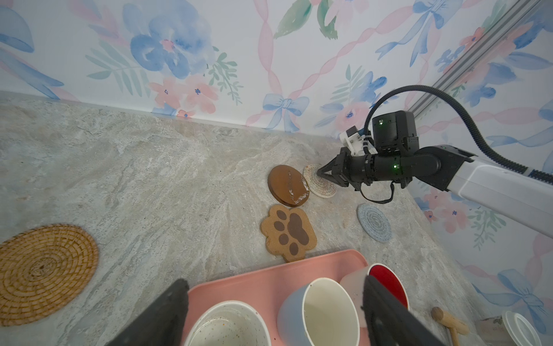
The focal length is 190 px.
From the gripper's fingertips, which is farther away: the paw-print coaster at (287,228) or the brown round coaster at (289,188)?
the brown round coaster
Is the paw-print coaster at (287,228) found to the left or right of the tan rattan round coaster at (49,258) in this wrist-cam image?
right
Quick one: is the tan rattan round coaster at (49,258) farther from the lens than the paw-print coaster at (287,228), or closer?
closer
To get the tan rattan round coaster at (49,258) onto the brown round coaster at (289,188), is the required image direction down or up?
up
